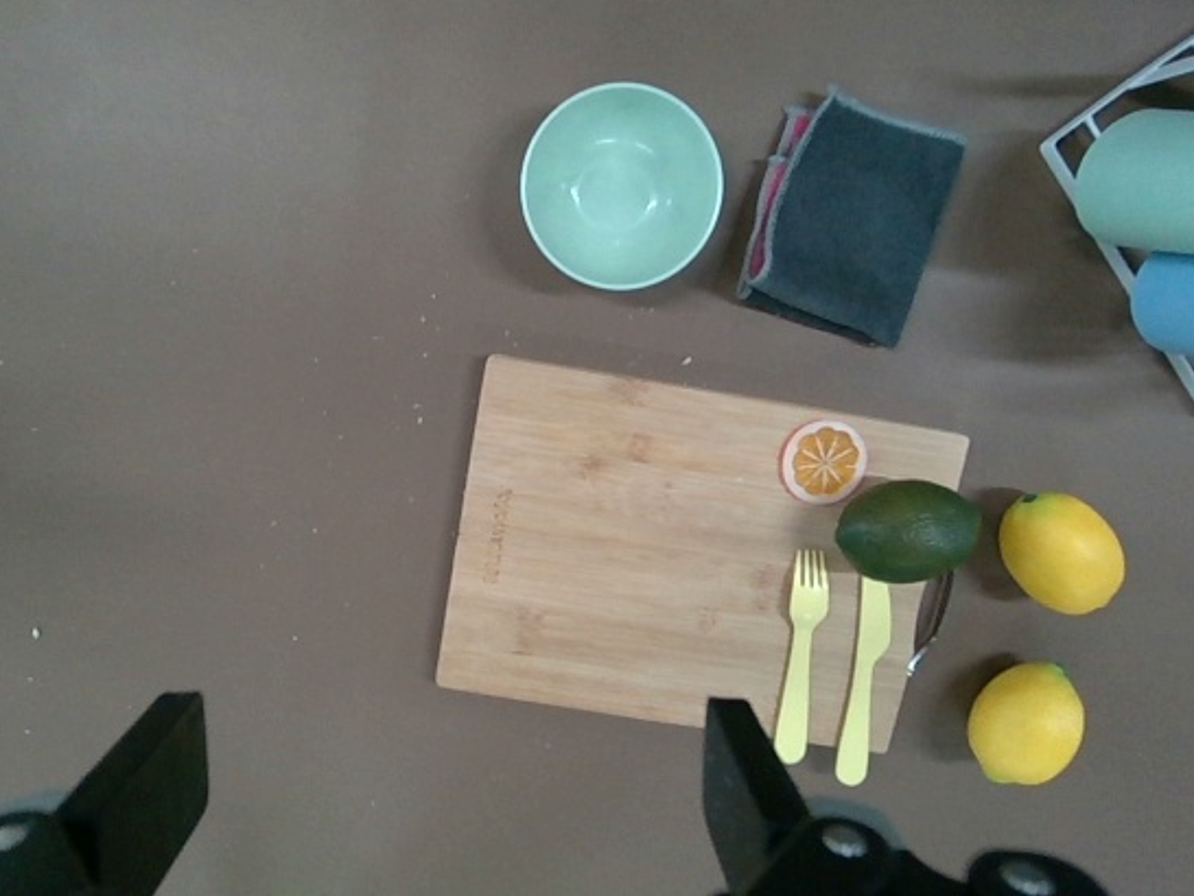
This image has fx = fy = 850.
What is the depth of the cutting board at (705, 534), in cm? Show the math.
Physical span ≈ 23.8 cm
Edges: (675, 722), (728, 394)
Span in the image = sqrt((728 - 675)^2 + (722 - 394)^2) = 332 px
Depth = focal length * physical span / span in the image = 850 * 23.8 / 332 = 60.9 cm
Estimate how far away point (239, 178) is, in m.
0.556
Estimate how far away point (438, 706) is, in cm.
61.5
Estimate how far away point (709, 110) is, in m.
0.546
